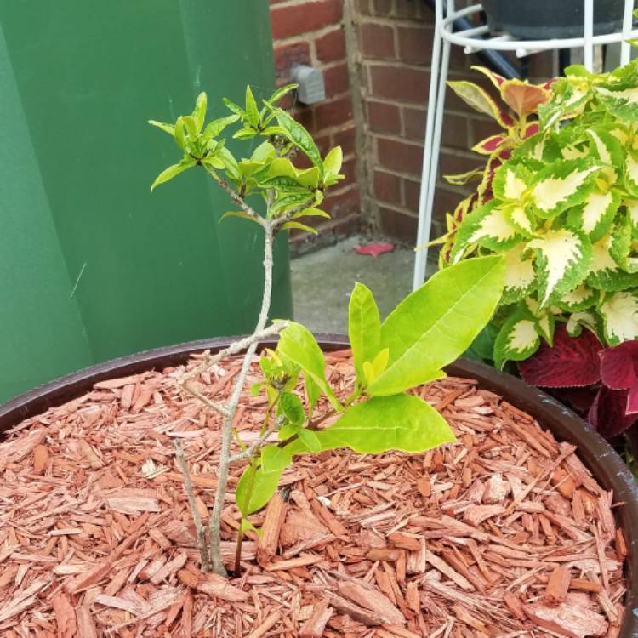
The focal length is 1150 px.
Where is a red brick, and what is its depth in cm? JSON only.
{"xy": [400, 83], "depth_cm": 232.4}
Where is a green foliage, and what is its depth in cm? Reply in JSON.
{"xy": [261, 162], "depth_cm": 91.4}
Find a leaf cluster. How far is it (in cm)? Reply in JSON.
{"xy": [376, 376], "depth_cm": 87.9}
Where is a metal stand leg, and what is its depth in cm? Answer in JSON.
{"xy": [430, 154], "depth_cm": 166.6}
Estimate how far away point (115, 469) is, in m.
1.124
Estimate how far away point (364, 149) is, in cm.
254.3
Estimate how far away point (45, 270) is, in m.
1.278
